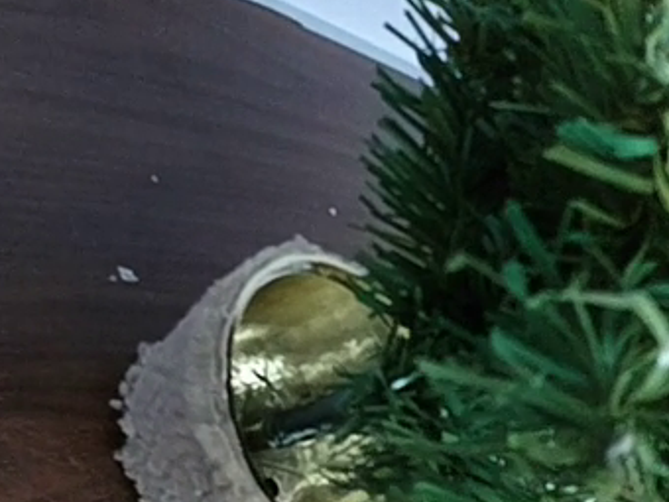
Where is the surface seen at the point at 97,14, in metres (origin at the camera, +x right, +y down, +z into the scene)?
(-0.109, -0.107, 0.277)

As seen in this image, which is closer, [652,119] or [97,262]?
[652,119]

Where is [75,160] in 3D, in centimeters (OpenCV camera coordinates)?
(-9.9, -3.5, 24.0)

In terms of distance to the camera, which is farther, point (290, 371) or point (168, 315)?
point (168, 315)

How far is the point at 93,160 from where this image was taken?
24.6 centimetres

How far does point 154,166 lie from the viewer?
27.0 cm

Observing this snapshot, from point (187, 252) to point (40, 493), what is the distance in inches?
4.54

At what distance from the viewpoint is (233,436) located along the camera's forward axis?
0.16 m

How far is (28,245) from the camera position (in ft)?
0.69

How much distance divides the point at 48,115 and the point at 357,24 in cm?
29.3

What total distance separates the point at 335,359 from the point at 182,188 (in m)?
0.11

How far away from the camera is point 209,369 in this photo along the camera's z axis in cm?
16.6

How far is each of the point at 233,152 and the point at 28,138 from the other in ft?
0.35

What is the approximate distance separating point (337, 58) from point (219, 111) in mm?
136

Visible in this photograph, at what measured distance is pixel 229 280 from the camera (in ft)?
0.61

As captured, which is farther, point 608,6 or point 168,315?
point 168,315

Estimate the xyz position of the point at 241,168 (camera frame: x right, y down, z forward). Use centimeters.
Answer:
(-4.4, -3.9, 31.0)

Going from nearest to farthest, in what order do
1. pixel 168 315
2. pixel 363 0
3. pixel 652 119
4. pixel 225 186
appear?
1. pixel 652 119
2. pixel 168 315
3. pixel 225 186
4. pixel 363 0

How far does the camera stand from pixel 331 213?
348 millimetres

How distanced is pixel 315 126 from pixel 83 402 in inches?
8.54

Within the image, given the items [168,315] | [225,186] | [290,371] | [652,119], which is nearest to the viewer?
[652,119]

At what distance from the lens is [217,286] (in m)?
0.19

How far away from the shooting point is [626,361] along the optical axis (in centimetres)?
7.7
